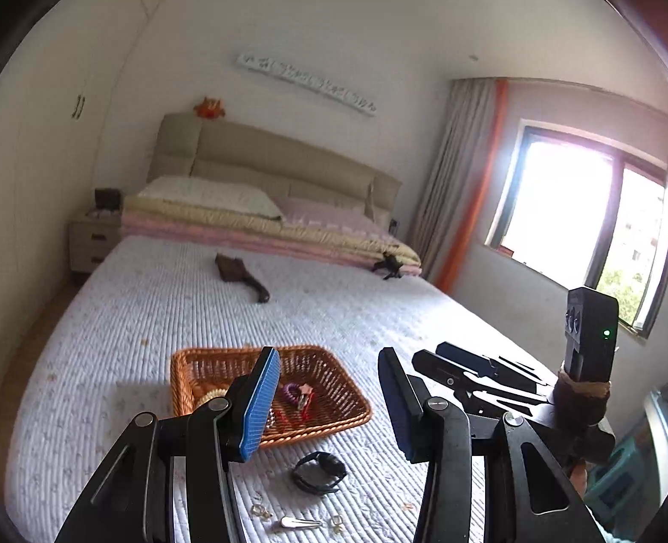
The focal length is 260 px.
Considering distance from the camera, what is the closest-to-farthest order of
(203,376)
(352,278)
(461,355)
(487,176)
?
(461,355)
(203,376)
(352,278)
(487,176)

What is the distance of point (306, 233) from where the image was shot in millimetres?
1296

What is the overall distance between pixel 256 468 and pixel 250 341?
30.7cm

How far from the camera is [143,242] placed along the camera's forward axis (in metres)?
0.83

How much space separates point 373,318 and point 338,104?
1.70 m

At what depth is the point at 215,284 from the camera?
73.4 centimetres

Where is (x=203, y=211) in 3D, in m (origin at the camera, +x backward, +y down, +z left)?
(-1.037, -0.268, 0.572)

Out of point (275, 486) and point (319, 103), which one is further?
point (319, 103)

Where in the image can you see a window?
[592,227]

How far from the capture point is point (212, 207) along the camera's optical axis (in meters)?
1.07

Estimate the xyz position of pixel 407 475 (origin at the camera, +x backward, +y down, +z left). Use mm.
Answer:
(-316, 324, -120)

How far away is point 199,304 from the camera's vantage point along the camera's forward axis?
0.60 metres

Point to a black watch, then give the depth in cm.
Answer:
(319, 472), 29.3 cm

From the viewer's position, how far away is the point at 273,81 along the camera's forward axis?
1.49m

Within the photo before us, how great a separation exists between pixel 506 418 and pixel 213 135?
1.79 m

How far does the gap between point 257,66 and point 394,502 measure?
2135 mm

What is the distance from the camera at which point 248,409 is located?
7.4cm

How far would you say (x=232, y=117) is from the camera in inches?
58.81

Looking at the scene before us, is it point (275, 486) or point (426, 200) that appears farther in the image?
point (426, 200)

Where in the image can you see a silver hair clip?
[300, 523]

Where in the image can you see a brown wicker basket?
(336, 423)
